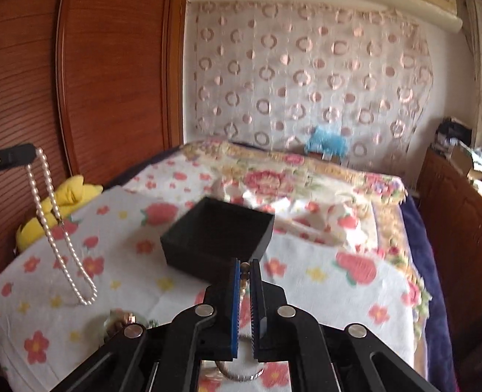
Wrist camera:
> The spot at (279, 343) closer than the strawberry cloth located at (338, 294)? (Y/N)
Y.
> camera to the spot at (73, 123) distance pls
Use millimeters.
Around 741 mm.
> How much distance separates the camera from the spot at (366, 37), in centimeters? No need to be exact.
Around 135 cm.
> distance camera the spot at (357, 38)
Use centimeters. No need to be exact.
Around 140 cm.
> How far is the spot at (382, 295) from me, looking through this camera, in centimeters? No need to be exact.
Around 27 cm.
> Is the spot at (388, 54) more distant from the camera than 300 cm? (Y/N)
N.
